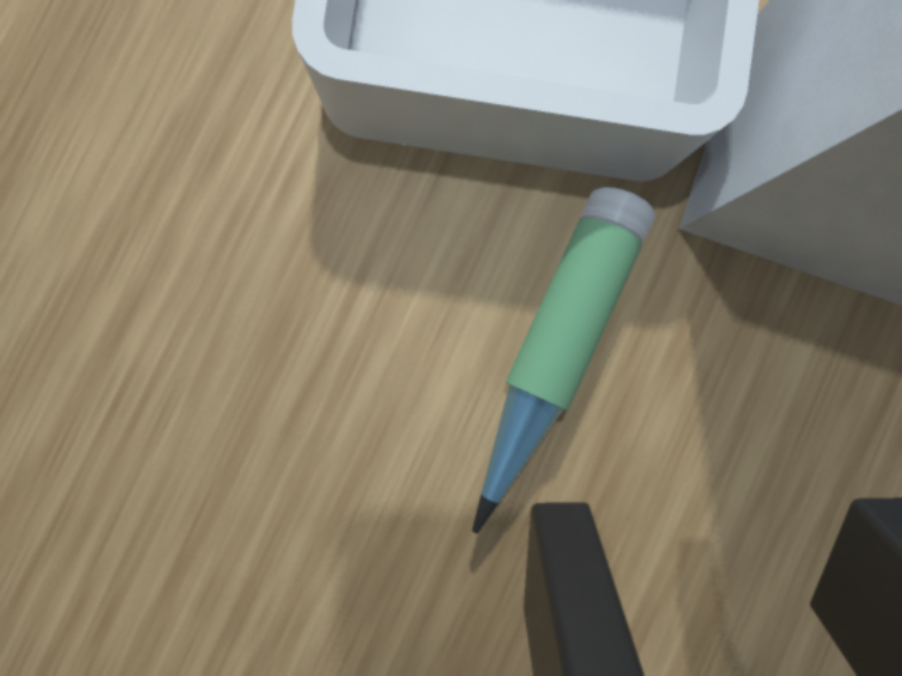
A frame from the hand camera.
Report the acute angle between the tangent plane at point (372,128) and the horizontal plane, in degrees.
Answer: 90°
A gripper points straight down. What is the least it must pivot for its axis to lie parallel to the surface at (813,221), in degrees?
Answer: 0°
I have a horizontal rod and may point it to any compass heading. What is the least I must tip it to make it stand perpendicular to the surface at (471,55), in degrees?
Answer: 90°
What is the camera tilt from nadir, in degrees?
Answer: 3°
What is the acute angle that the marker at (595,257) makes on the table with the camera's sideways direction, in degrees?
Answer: 65°
